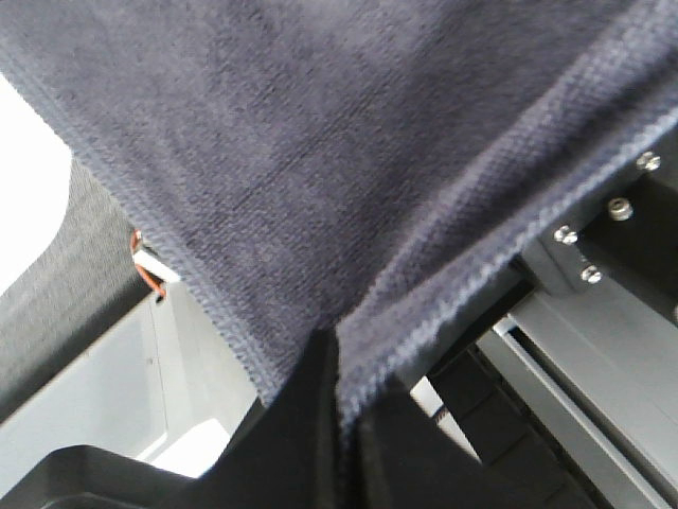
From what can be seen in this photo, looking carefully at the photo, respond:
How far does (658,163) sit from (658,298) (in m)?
0.06

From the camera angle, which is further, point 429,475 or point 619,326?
point 619,326

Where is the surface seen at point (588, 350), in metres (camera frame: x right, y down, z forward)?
(0.159, 0.075, 0.334)

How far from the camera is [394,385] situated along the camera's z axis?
0.09 meters

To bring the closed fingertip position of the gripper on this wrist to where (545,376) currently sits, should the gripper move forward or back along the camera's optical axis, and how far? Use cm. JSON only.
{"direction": "forward", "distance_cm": 24.2}

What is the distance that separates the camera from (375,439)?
0.246ft

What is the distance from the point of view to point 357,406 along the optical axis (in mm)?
85

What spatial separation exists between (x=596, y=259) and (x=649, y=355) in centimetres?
9.6

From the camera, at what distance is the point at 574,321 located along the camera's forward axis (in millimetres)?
345

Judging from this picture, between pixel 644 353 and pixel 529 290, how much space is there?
72 millimetres

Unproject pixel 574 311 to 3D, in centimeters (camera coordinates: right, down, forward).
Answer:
(15.6, 5.2, 34.7)

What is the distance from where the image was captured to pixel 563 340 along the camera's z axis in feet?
1.14

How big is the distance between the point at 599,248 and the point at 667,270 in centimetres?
3.2

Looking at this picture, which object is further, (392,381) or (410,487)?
(392,381)

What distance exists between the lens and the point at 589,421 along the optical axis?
0.33 m

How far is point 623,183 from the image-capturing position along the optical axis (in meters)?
0.25

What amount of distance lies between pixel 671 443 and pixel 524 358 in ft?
0.34

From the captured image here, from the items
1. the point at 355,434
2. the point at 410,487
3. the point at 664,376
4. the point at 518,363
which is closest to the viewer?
the point at 410,487

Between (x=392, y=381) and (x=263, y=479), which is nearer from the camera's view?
(x=263, y=479)

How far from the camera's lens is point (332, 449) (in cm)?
7.3

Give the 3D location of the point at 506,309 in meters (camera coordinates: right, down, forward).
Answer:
(0.112, 0.051, 0.347)

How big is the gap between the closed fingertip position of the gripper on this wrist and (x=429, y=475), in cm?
5.7

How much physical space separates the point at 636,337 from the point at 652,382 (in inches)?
1.07

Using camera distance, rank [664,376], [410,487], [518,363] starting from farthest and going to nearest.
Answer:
[518,363]
[664,376]
[410,487]

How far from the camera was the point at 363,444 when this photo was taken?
0.07 meters

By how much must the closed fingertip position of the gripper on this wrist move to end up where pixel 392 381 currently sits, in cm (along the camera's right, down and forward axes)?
(1.0, -0.5, -2.7)
